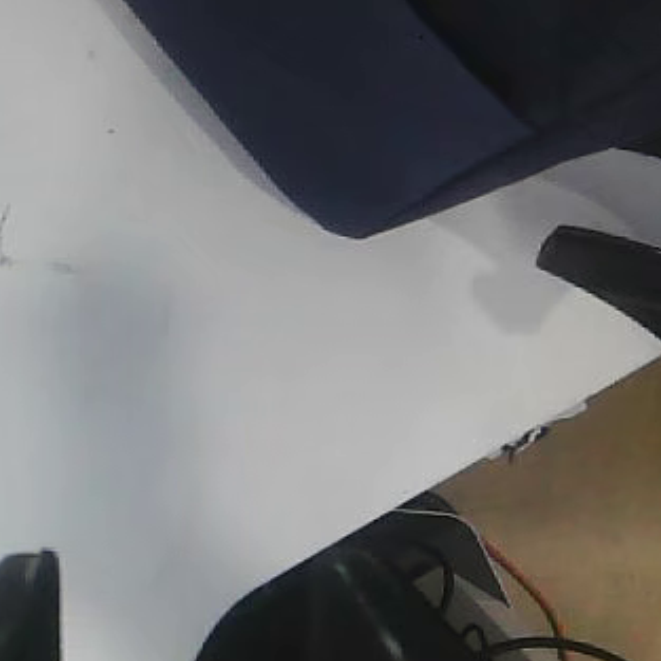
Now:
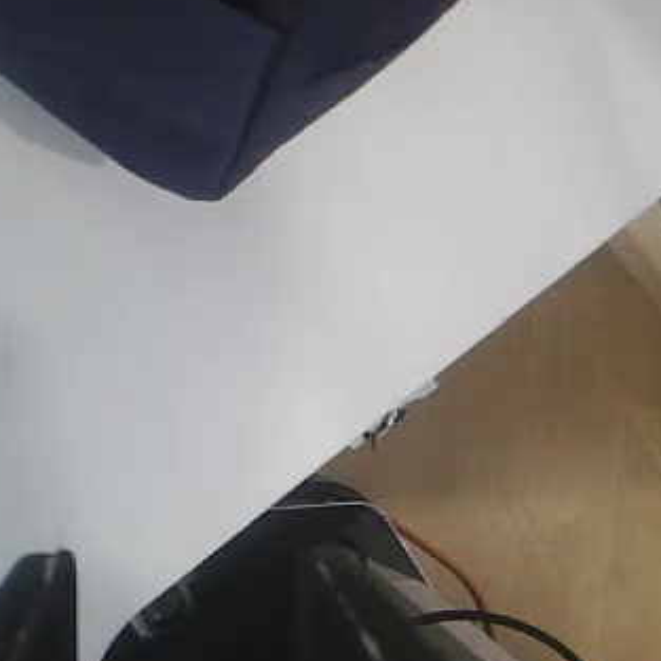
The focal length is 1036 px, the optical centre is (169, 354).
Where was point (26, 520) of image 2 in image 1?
[160, 485]
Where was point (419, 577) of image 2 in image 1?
[502, 598]
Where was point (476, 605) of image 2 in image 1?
[552, 630]
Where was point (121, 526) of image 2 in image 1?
[251, 505]
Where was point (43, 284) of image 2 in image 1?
[206, 254]
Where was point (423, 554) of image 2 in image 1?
[507, 575]
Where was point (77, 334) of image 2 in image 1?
[232, 308]
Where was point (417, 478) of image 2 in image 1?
[510, 498]
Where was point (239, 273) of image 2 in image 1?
[402, 267]
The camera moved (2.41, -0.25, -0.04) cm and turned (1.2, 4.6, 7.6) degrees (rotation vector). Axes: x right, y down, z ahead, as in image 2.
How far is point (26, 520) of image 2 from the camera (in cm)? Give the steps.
In image 1: (160, 485)
Lens distortion: small
Corrected for the turn = (160, 485) rotated by (-1.2, -4.6, -7.6) degrees = (96, 513)
Disparity in x = 96 - 26 = 70 px
Pixels from centre = 96 - 169 = -73 px
Depth = (focal length × move right - pixels from centre × move ahead) / disparity = (1036 × 2.41 - (-73) × (-0.04)) / 70 = (2496.76 - 2.92) / 70 = 2493.84 / 70 = 35.6 cm
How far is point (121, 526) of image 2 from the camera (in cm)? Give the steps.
In image 1: (251, 505)
Lens distortion: small
Corrected for the turn = (251, 505) rotated by (-1.2, -4.6, -7.6) degrees = (189, 520)
Disparity in x = 189 - 121 = 68 px
Pixels from centre = 189 - 169 = 20 px
Depth = (focal length × move right - pixels from centre × move ahead) / disparity = (1036 × 2.41 - 20 × (-0.04)) / 68 = (2496.76 - (-0.8)) / 68 = 2497.56 / 68 = 36.7 cm
